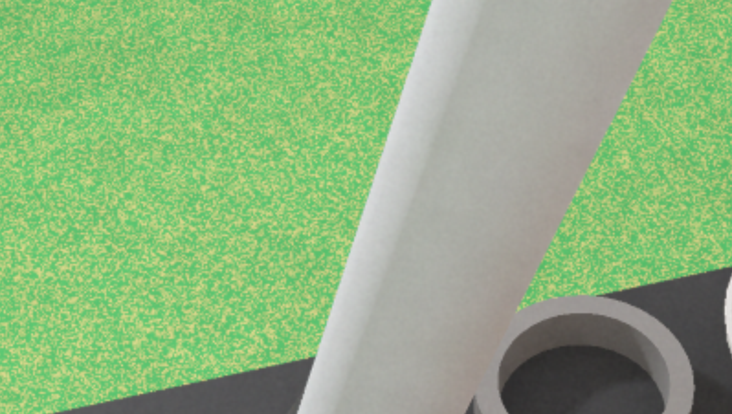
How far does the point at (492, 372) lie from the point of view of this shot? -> 75.4cm, roughly.
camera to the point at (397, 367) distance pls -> Its depth is about 48.3cm.
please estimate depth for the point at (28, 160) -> Looks like 211.5cm.
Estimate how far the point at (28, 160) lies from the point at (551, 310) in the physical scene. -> ~143.1cm
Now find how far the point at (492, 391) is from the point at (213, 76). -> About 149.0cm.
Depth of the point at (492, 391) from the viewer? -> Maybe 74.8cm.
